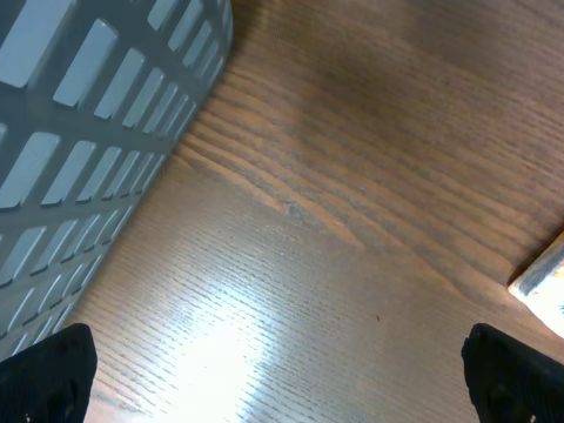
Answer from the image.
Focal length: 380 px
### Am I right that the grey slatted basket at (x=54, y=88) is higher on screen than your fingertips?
Yes.

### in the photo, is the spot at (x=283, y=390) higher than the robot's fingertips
No.

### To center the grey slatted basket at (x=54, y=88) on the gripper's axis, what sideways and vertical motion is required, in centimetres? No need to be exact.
Shift 7cm left and 6cm up.

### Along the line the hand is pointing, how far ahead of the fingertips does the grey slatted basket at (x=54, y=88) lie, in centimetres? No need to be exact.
5cm from the fingertips.

